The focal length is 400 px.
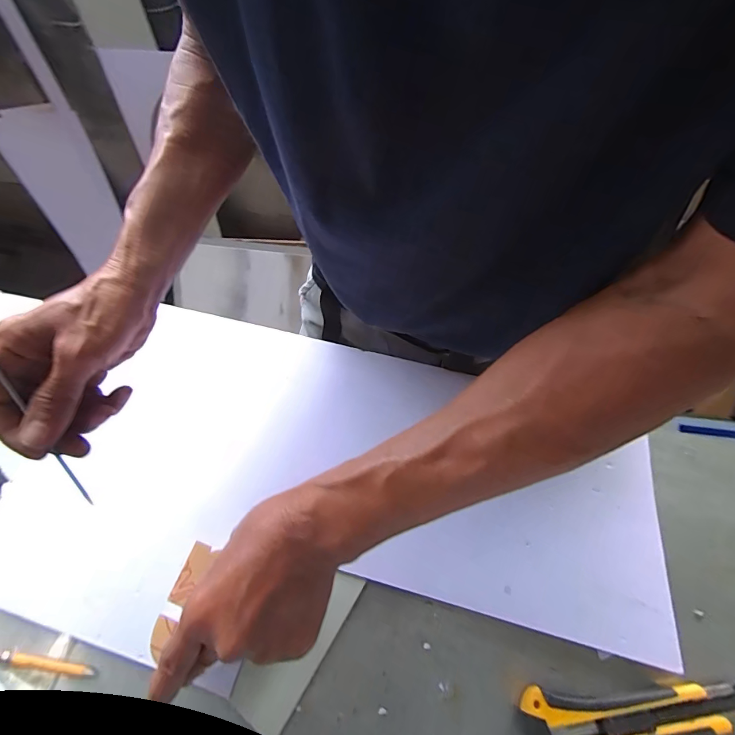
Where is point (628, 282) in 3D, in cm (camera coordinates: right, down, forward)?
(13.0, -4.4, 21.0)

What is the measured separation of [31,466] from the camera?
1.298 feet

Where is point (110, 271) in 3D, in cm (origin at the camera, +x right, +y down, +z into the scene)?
(-18.0, -6.8, 26.8)

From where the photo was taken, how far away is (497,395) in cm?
22.3

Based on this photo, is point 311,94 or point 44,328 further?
point 44,328

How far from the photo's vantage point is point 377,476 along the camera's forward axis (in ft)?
0.770

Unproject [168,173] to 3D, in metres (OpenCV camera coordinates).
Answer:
(-0.155, -0.151, 0.298)

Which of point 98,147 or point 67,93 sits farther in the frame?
point 98,147

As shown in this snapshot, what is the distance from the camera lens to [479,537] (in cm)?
37.0

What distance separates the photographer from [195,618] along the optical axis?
9.24 inches

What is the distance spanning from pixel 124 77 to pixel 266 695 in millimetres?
1172

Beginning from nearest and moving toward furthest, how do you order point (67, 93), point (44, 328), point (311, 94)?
1. point (311, 94)
2. point (44, 328)
3. point (67, 93)

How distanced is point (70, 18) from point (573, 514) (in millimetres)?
1308

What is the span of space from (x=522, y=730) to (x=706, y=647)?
0.514 ft

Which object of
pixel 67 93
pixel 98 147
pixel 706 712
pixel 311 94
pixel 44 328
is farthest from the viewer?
pixel 98 147

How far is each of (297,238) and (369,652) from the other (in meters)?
1.092

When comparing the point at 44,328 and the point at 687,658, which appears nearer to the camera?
the point at 44,328

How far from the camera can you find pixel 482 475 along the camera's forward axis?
0.219 meters

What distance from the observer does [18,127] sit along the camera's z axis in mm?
1043

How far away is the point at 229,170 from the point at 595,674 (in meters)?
0.496

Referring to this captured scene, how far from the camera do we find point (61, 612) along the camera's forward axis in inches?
13.64

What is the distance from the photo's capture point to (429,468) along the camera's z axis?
227 millimetres

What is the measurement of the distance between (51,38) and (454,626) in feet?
4.369
